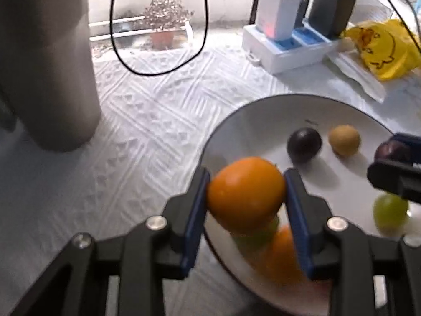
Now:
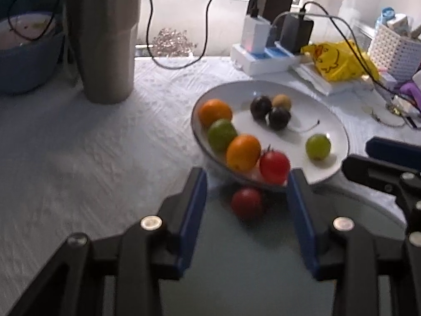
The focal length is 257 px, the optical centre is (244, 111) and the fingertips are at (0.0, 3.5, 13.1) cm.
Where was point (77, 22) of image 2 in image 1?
out of view
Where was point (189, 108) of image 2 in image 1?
[188, 148]
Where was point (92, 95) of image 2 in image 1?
[40, 140]
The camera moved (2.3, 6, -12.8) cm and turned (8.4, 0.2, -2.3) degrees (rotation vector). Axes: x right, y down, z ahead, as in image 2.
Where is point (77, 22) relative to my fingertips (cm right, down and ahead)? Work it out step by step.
Same point in image 1: out of view, so can't triangulate
Depth by eye ~ 21.8 cm
Right of the camera ~ -17.8 cm
Down from the camera ~ -9.5 cm
Offset = (right, down, depth) - fingertips = (-17.8, -9.5, 21.8) - (0.0, 3.5, 13.1) = (-17.8, -13.0, 8.7) cm
Between the fingers? no
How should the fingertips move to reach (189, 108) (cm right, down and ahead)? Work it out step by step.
Same point in image 1: (188, 148)
Lens distortion: small
Without the rotation = (188, 148) rotated by (-8.4, -0.2, 2.3) degrees = (183, 185)
Parallax in y = 185 - 108 = 77 px
Pixels from centre = 185 - 111 = 74 px
Depth = (focal length * move down - pixels from centre * move ahead) / parallax = (257 * 6 - 74 * (-12.8)) / 77 = (1542 - (-947.2)) / 77 = 2489.2 / 77 = 32.3 cm
Right of the camera ~ -7.1 cm
Down from the camera ~ -0.4 cm
Offset = (right, down, depth) - fingertips = (-7.1, -0.4, 32.3) - (0.0, 3.5, 13.1) = (-7.1, -3.9, 19.2) cm
Between the fingers? no
